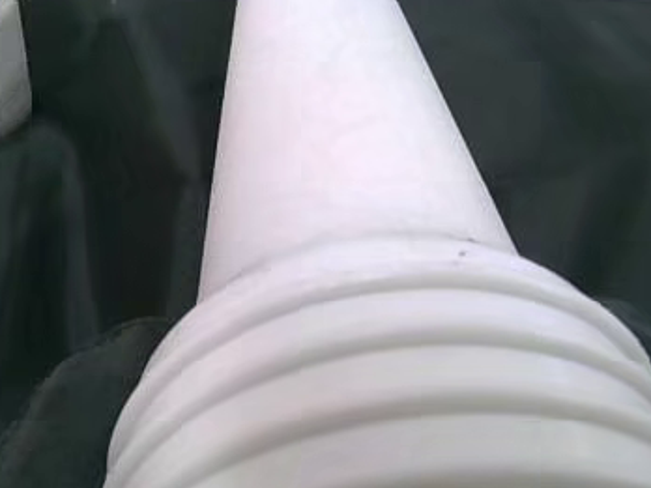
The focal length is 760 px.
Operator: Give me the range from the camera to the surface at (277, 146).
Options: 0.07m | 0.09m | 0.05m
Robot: 0.09m
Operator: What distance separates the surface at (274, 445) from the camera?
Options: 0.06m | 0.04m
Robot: 0.06m
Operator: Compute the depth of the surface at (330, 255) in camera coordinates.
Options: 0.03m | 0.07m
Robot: 0.07m
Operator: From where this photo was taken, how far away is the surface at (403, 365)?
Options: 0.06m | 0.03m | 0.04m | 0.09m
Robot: 0.06m
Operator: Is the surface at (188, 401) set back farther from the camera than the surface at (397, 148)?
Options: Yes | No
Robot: No
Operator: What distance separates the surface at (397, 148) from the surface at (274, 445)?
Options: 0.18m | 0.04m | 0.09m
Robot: 0.04m
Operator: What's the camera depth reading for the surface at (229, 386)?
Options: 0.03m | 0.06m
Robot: 0.06m
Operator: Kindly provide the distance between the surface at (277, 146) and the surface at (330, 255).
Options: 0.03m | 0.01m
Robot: 0.03m
